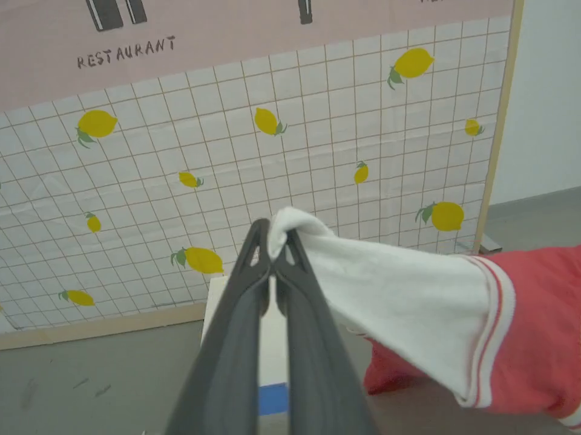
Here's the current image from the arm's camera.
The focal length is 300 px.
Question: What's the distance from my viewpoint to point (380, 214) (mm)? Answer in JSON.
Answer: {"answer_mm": 655}

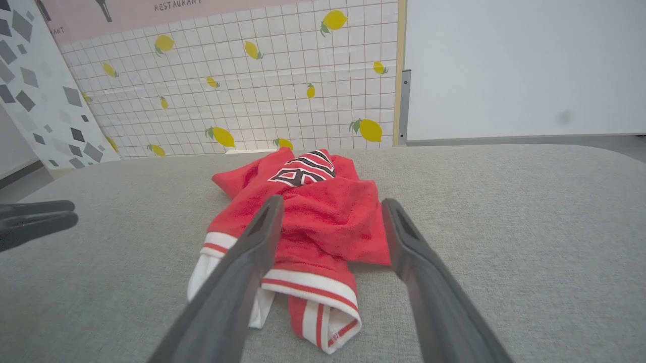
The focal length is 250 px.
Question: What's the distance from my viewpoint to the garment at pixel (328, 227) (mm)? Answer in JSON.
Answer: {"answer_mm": 158}

